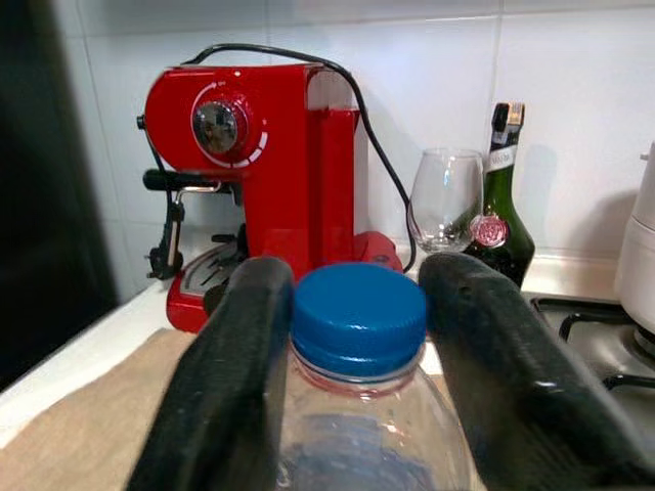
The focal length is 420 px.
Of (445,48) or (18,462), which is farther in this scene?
(445,48)

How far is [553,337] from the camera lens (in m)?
0.065

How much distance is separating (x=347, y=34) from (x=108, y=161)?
1.403ft

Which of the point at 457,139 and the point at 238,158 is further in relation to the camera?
the point at 457,139

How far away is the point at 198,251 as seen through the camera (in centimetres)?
67.8

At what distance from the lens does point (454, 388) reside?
0.083 m

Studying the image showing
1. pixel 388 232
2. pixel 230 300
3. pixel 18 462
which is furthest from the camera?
pixel 388 232

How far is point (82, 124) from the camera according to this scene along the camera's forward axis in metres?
0.636

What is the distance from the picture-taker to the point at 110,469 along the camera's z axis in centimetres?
29.5

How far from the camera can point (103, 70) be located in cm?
61.3

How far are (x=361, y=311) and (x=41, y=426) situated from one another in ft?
1.206

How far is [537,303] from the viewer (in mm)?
481

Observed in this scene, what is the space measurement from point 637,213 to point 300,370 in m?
0.422

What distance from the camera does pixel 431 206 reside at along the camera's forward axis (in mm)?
452

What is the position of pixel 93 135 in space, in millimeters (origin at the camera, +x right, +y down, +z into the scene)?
(-370, -166, 653)

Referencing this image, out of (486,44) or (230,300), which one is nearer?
(230,300)

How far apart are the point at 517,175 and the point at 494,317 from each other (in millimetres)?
508

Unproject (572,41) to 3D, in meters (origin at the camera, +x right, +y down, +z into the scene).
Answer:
(0.277, -0.224, 0.463)

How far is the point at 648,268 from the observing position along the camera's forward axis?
0.358m

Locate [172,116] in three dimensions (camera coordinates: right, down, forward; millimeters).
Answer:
(-144, -116, 385)

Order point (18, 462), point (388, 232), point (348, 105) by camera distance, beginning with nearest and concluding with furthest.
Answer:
point (18, 462) → point (348, 105) → point (388, 232)

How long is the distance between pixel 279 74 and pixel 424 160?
17.0 cm

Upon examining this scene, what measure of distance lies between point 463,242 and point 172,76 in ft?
1.098
